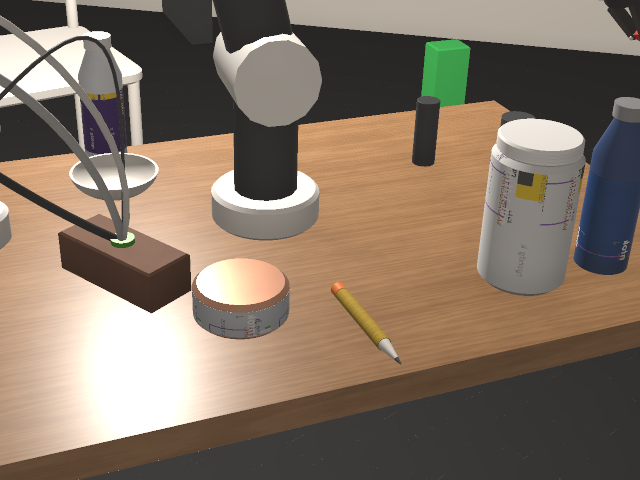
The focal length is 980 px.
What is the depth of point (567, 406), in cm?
199.4
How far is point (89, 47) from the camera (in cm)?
106.9
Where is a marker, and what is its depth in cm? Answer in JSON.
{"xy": [364, 320], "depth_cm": 84.5}
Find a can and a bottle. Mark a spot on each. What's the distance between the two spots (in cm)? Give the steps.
Can: at (240, 298), depth ≈ 82.7 cm
Bottle: at (101, 95), depth ≈ 108.6 cm
Difference in the image plane ≈ 27.3 cm
Depth difference = 108.6 - 82.7 = 25.9 cm
Straight-line distance = √(difference in the image plane² + depth difference²) = √(27.3² + 25.9²) = 37.6 cm
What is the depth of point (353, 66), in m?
3.768
